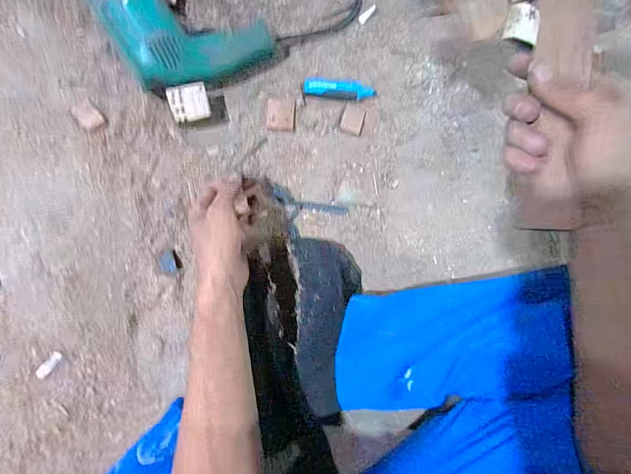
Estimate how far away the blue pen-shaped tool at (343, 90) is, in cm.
50.6
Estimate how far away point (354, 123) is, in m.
0.510
